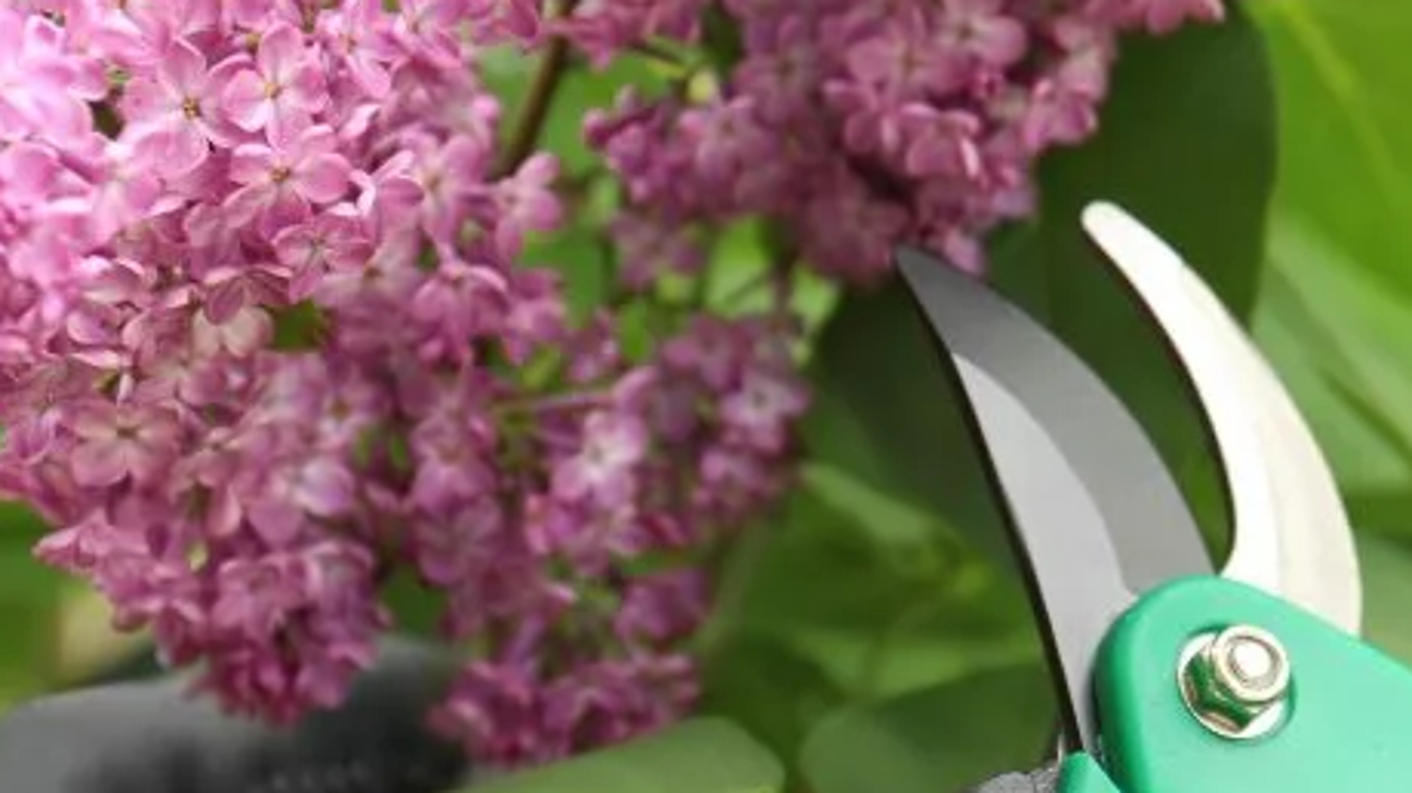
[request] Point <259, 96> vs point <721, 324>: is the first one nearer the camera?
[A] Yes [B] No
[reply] A
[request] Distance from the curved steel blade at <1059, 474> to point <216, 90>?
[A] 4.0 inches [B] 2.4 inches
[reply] A
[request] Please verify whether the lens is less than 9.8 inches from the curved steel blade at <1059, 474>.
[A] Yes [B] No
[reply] B
